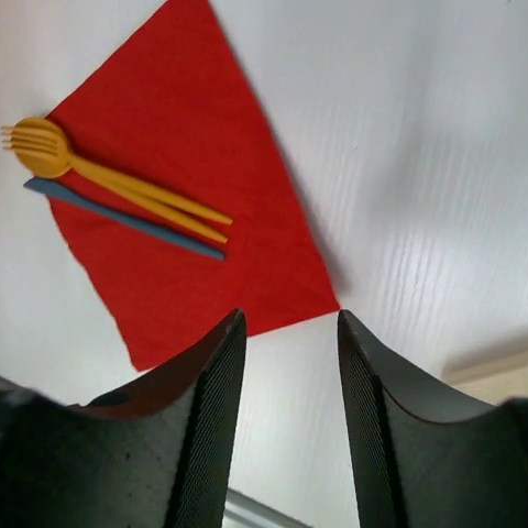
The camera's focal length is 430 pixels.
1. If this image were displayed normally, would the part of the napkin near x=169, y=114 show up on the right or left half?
left
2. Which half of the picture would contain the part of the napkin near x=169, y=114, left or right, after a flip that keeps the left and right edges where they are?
left
